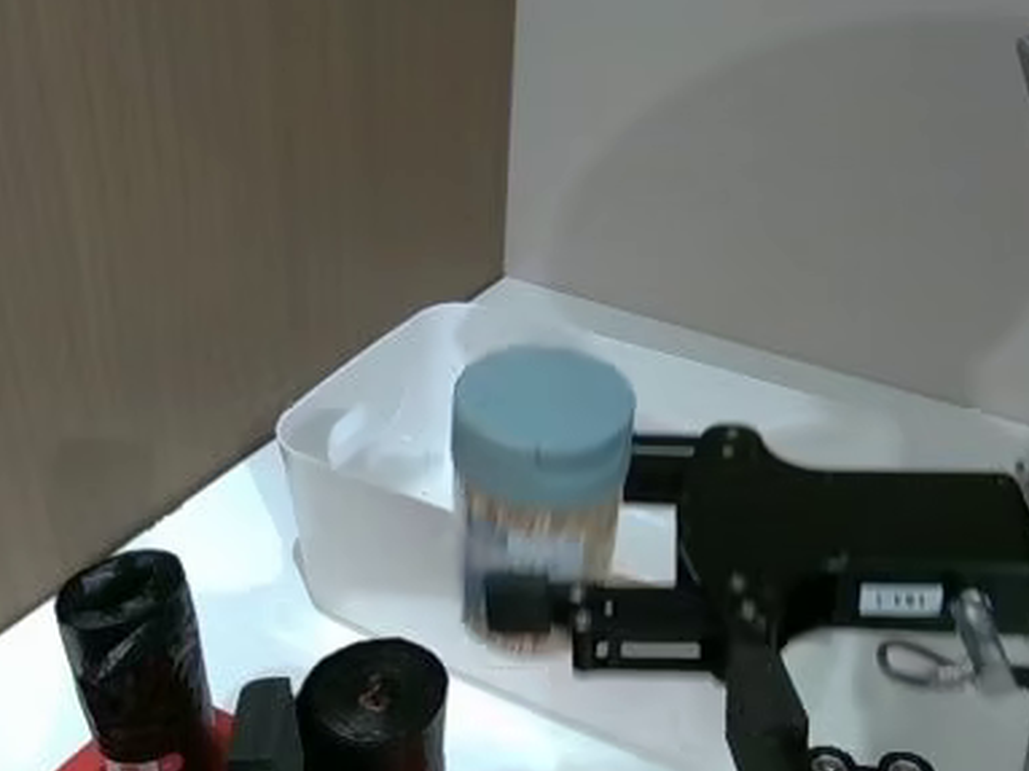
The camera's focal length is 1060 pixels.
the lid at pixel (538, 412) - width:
4.6 cm.
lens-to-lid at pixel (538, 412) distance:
27.8 cm.
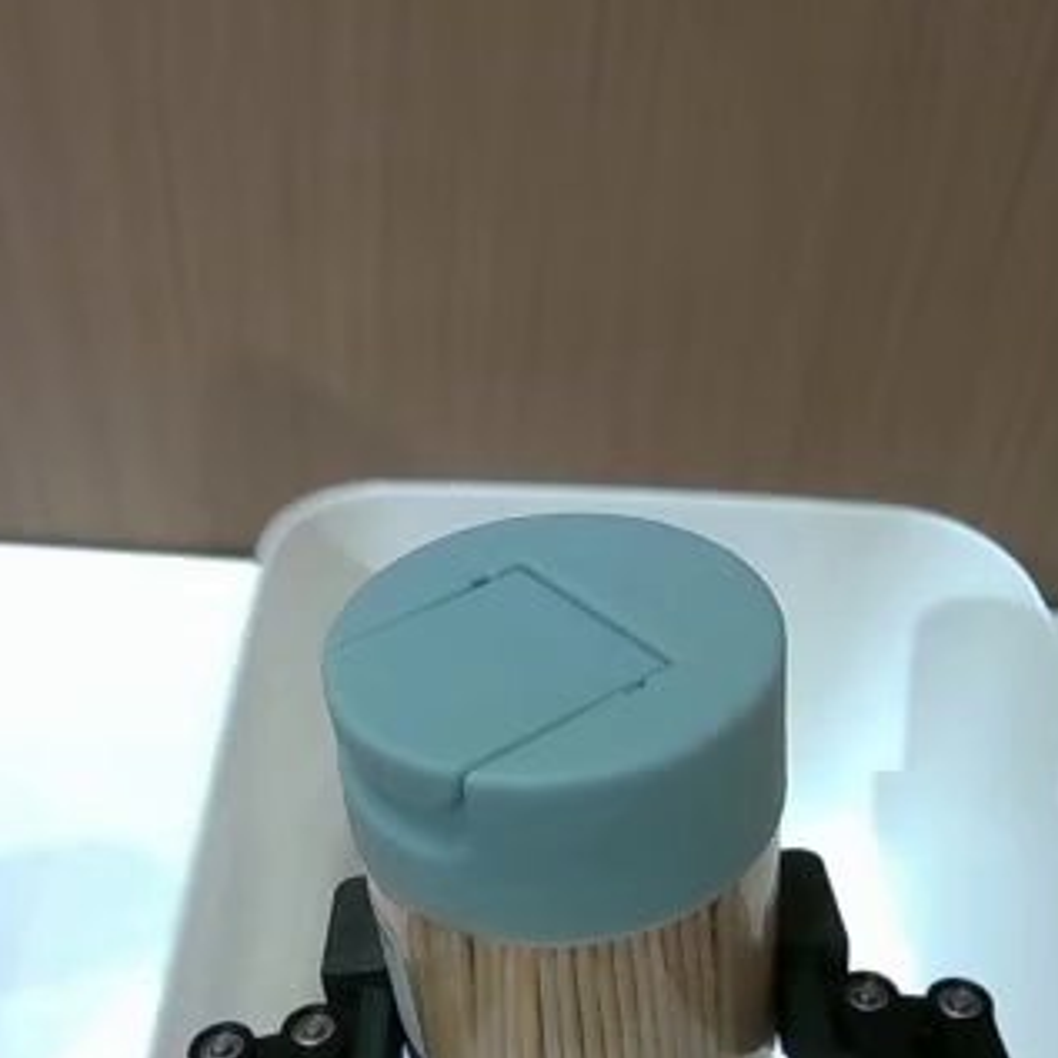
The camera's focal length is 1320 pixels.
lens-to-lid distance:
11.9 cm.
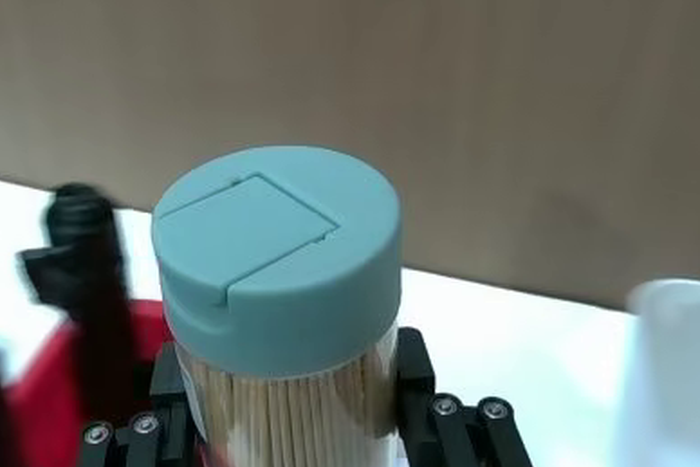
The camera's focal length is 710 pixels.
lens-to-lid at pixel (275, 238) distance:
11.9 cm.
